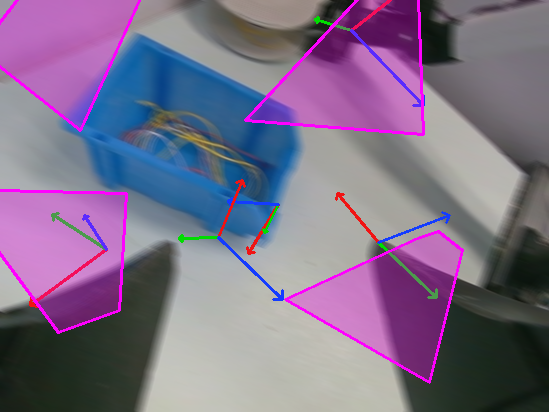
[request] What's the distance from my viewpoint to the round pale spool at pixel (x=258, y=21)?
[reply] approximately 52.6 cm
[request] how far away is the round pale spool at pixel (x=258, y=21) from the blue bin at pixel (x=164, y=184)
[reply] approximately 32.2 cm
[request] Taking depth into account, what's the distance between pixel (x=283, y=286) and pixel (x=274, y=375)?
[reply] approximately 10.7 cm
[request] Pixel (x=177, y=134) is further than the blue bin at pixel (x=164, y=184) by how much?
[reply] approximately 8.7 cm
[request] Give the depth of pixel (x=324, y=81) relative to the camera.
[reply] approximately 62.9 cm
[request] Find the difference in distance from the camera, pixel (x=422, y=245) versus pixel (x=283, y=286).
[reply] approximately 10.7 cm
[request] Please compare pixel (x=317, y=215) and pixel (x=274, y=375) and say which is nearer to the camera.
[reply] pixel (x=274, y=375)
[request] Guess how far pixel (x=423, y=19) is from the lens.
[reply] approximately 51.6 cm
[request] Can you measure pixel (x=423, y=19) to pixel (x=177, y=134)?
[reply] approximately 41.5 cm
